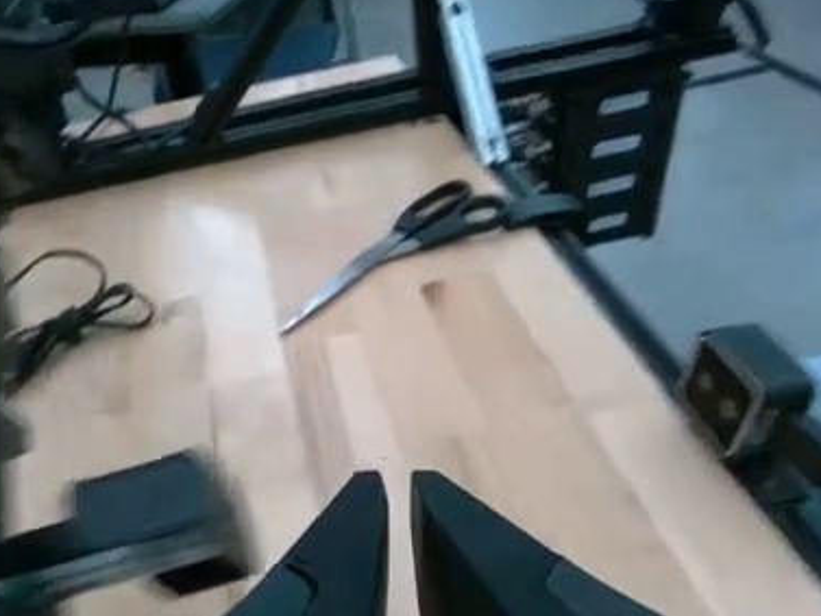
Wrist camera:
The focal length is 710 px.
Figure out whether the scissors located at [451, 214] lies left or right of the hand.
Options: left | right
right

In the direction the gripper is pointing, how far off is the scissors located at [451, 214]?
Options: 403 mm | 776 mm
403 mm

